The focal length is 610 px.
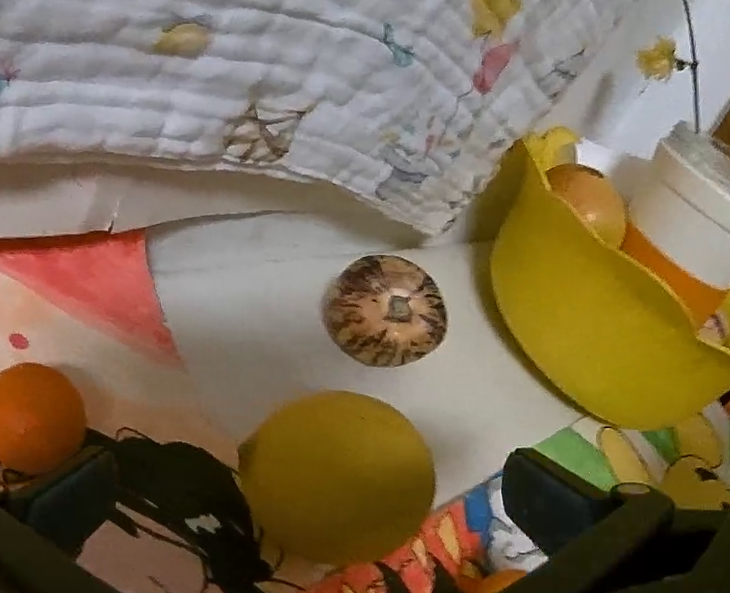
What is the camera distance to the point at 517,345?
0.359m

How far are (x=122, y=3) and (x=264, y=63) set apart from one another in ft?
0.179

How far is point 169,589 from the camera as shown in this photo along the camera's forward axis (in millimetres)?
156

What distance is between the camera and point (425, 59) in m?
0.220

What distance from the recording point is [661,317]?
0.261 m

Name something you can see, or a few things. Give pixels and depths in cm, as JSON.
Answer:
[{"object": "brown-striped round fruit", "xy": [386, 324], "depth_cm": 25.7}, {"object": "yellow lemon", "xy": [337, 479], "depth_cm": 16.7}, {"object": "small orange", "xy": [31, 418], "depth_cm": 15.0}]

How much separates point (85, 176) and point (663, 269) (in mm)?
281

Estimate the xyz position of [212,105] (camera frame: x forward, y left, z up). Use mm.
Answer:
(180, 47, 60)

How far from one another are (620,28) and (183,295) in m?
0.313

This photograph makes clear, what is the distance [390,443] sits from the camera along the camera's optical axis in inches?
6.99

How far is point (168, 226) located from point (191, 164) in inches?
2.34

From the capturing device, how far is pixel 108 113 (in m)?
0.157

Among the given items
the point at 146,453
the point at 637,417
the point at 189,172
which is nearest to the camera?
the point at 146,453

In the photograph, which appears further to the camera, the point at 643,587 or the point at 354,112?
the point at 354,112

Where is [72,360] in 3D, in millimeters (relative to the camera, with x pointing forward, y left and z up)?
(194, 102, -22)

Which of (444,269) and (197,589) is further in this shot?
(444,269)

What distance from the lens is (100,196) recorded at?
192 mm

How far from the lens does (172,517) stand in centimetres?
17.5
